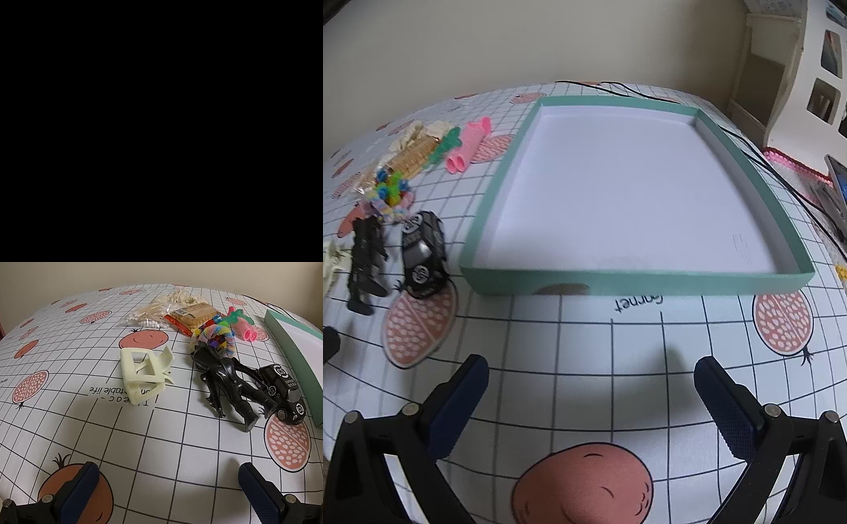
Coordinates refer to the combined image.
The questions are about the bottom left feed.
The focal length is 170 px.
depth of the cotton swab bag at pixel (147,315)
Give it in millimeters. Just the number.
241
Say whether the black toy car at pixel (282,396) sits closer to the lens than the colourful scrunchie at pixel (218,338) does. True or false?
True
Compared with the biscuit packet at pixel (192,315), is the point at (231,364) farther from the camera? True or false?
False
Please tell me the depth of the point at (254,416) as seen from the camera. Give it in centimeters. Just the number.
11.1
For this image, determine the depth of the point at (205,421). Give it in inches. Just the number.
5.3
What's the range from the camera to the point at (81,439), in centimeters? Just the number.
12.6
